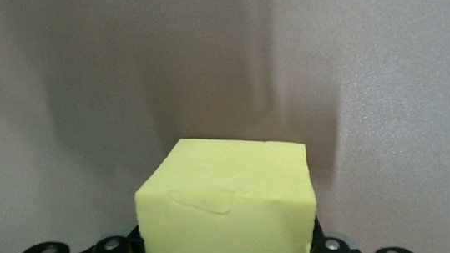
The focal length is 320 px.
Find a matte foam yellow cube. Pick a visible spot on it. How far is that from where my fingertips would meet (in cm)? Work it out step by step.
Where the fingertips would meet: pixel (235, 223), depth ≈ 16.4 cm
Matte foam yellow cube: pixel (225, 210), depth ≈ 10.6 cm
Forward = object depth - fingertip depth = 10.6 - 16.4 = -5.8 cm
Right of the fingertips ≈ 0.1 cm
Down from the fingertips ≈ -2.6 cm
Distance = √(forward² + right² + down²) = √((-5.8)² + 0.1² + (-2.6)²) = 6.4 cm
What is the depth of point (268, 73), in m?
0.15
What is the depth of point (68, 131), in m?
0.17
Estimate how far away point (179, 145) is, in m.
0.15
